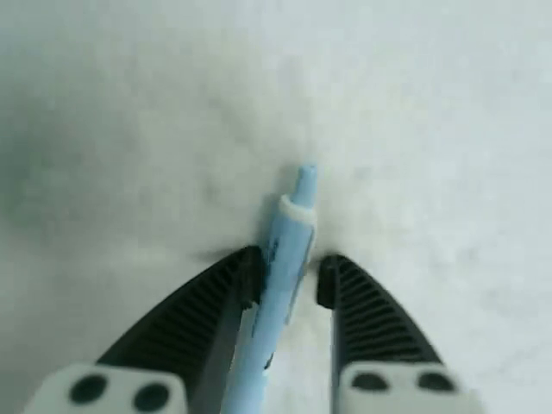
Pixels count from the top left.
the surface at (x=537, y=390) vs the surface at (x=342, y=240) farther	The surface at (x=537, y=390)
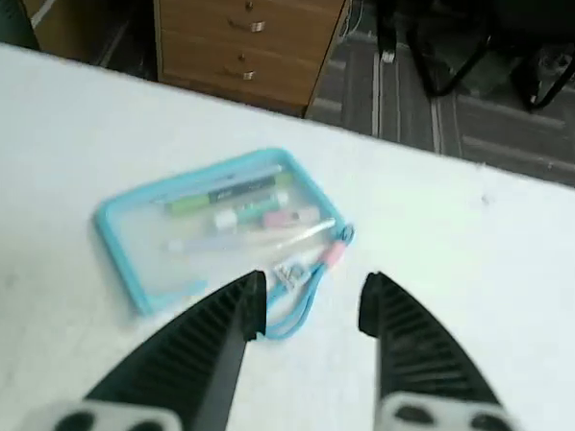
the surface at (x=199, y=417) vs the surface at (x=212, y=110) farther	The surface at (x=212, y=110)
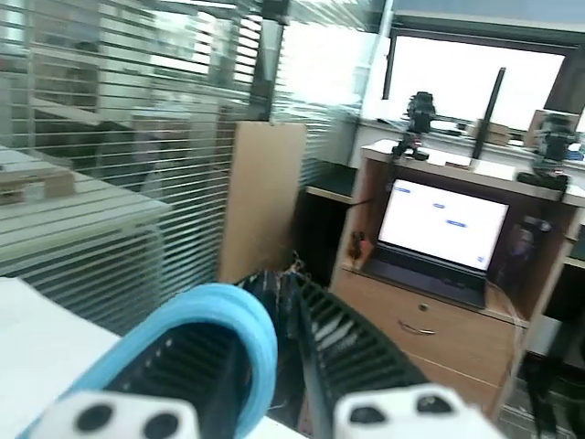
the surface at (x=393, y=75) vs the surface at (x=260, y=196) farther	The surface at (x=393, y=75)
